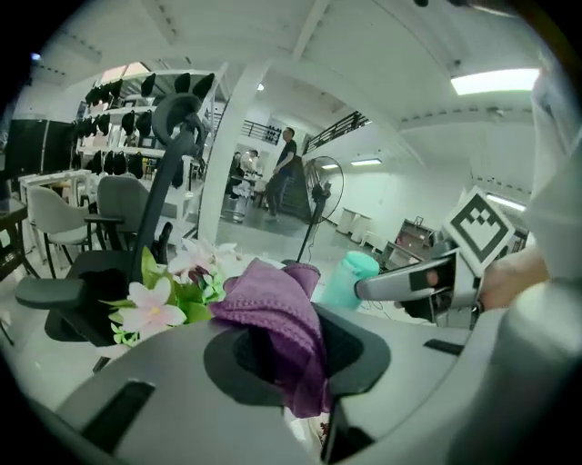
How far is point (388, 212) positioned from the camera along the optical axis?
3053 mm

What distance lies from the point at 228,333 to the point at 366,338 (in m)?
0.080

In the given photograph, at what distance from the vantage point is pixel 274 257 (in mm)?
2090

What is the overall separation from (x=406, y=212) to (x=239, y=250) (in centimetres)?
354.9

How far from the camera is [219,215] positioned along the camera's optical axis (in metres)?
1.734

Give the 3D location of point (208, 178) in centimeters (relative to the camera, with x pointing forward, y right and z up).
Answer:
(146.8, -102.1, 67.8)

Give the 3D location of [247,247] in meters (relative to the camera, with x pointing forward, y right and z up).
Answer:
(2.061, -0.687, -0.214)

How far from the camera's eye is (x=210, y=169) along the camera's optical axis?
1.438 m

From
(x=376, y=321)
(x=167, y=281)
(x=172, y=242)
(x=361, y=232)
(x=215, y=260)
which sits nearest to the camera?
(x=376, y=321)

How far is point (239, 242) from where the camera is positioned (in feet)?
6.666

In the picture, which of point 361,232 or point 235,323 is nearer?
point 235,323

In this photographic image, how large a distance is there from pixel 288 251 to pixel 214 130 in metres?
1.999

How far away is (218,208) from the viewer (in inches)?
66.43

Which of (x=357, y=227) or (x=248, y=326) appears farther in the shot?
(x=357, y=227)

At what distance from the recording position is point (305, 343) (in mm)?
67

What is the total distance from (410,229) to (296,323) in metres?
3.439

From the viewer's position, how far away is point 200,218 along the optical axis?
1.577 metres
